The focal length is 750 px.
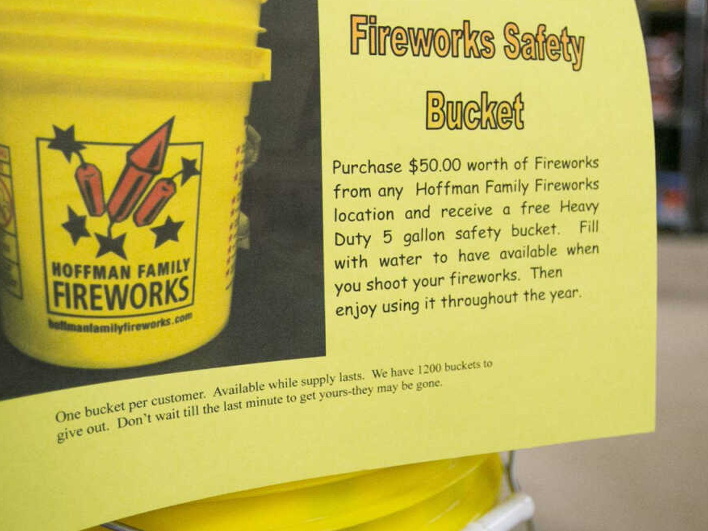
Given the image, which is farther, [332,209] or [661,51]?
[661,51]

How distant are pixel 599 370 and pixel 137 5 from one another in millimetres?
298

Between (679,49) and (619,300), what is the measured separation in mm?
3427

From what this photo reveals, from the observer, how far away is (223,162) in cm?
35

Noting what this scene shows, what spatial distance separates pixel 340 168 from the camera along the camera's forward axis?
1.19ft

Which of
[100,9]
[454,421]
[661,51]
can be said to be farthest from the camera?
[661,51]

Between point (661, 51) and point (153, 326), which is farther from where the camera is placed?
point (661, 51)

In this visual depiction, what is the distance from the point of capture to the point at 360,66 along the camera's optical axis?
1.19ft

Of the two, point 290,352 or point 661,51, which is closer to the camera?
point 290,352

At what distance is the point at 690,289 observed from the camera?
2.19 metres

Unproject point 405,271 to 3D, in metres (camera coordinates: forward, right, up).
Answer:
(0.37, 0.03, 0.00)

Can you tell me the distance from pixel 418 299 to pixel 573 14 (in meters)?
0.18

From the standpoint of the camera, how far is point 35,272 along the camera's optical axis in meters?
0.34

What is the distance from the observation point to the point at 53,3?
12.9 inches

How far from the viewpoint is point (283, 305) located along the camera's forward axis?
1.20 ft

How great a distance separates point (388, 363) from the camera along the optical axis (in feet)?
1.24

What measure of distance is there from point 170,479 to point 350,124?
18 centimetres

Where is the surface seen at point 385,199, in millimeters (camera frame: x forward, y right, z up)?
(367, 16, 32)

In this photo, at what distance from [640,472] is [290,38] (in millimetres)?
917

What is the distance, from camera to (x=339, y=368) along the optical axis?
1.22ft

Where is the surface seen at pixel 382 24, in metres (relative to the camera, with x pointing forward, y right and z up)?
(0.36, 0.01, 0.12)

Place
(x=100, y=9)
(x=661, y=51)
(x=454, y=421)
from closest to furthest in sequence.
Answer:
(x=100, y=9) → (x=454, y=421) → (x=661, y=51)

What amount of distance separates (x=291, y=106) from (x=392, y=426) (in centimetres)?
16
